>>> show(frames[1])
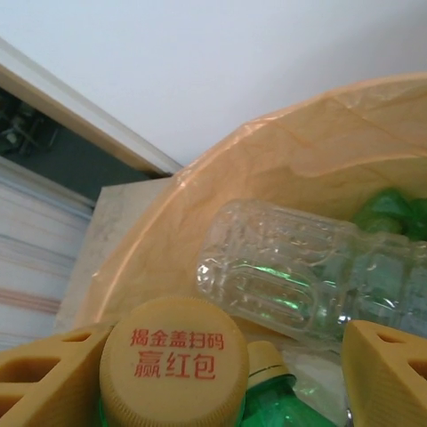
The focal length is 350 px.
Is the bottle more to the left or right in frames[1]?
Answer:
right
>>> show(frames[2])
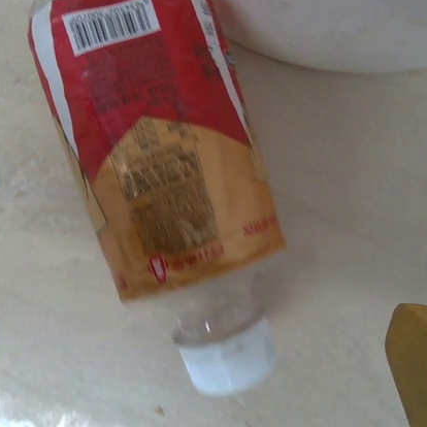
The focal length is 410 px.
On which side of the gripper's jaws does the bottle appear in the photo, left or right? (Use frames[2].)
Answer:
left
